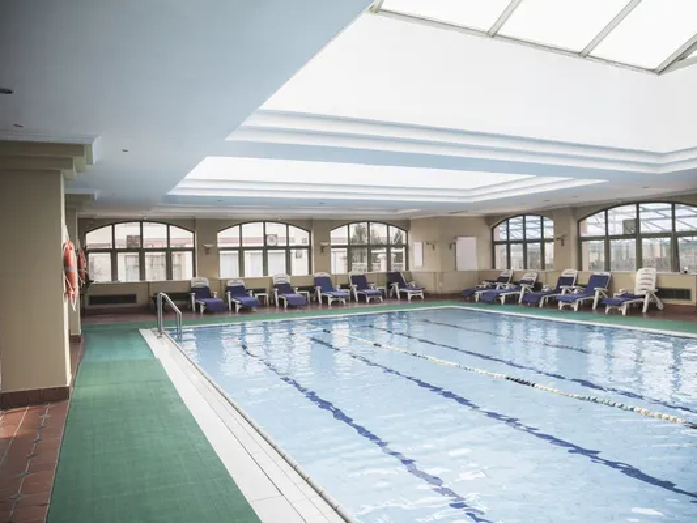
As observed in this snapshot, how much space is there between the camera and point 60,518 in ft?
10.5

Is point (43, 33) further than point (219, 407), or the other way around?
point (219, 407)

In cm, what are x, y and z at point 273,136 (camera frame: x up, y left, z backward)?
(147, 88, -645)

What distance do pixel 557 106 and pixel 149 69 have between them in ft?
20.6

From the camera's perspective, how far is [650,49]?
25.9ft

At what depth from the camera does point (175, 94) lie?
4387mm

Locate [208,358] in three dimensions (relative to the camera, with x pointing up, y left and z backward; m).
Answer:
(-1.53, 2.20, -8.60)

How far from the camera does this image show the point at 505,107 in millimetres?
7712

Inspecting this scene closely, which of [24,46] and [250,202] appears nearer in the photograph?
[24,46]

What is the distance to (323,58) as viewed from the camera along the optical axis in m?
6.61

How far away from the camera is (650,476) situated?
3.90 m

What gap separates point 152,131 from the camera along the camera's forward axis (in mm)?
5634

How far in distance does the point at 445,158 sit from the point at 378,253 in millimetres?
12124

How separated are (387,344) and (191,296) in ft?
26.8

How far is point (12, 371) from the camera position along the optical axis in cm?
582

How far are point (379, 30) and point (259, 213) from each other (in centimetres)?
1078

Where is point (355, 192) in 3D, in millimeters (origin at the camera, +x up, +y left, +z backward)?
(1621, -155, -12898)

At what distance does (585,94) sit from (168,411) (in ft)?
23.9

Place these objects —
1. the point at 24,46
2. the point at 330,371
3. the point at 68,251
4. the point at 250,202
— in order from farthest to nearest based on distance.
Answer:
the point at 250,202, the point at 330,371, the point at 68,251, the point at 24,46

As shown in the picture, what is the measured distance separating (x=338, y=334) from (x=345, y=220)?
8698 millimetres

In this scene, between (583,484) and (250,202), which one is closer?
(583,484)

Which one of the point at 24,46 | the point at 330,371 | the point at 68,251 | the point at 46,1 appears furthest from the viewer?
the point at 330,371

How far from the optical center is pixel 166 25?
309 cm
